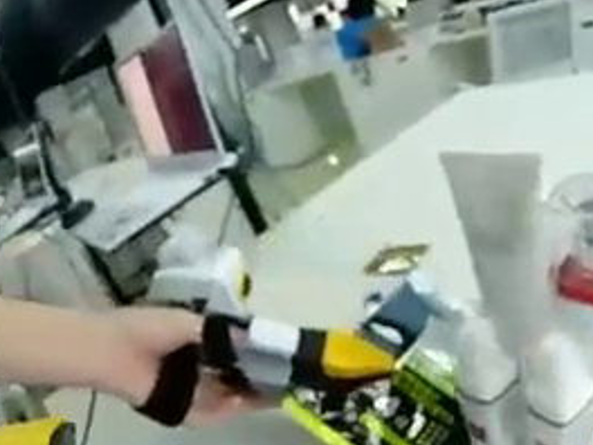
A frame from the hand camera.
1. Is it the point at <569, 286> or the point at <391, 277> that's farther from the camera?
the point at <391, 277>
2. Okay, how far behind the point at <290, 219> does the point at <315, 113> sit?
303.8 cm
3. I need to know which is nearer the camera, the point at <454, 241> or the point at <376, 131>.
the point at <454, 241>
